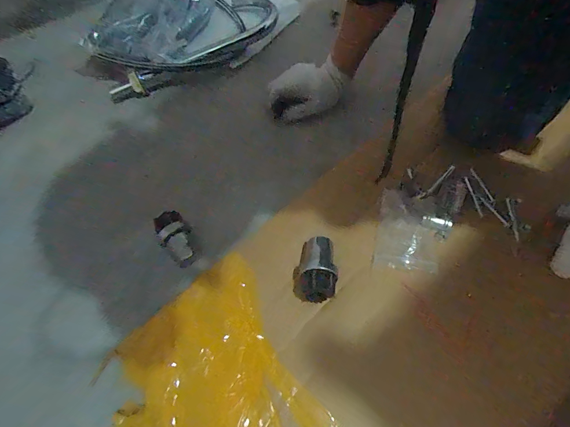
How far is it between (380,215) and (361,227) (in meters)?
0.028

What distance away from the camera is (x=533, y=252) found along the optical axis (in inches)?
14.42

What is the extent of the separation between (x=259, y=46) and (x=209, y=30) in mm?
121

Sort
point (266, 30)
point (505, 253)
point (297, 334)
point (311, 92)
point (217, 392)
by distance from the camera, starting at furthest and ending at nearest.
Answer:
point (266, 30)
point (311, 92)
point (505, 253)
point (297, 334)
point (217, 392)

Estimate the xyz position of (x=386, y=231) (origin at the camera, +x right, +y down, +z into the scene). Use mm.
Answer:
(120, 22, 383)

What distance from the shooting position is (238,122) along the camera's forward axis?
0.583m

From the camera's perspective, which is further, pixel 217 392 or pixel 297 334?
pixel 297 334

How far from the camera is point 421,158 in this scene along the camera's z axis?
1.526ft

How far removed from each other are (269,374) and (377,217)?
0.214m

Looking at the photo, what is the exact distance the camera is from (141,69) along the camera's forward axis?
0.526 meters

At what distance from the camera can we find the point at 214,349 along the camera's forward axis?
322mm

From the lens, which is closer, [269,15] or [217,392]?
[217,392]

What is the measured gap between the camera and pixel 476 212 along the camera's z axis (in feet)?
1.281

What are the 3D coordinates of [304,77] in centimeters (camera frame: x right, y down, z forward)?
(3.1, -20.7, 49.5)

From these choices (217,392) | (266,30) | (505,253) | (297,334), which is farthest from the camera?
(266,30)

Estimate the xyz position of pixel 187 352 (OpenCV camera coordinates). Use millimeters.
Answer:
(-96, 138, 318)

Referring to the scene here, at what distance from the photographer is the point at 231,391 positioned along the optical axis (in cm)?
30.4

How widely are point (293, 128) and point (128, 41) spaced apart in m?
0.300

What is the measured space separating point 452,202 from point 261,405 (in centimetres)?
31.2

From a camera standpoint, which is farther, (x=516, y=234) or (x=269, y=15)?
(x=269, y=15)

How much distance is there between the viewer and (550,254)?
1.181 ft

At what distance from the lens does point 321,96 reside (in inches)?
19.18

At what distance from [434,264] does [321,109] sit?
0.273 metres
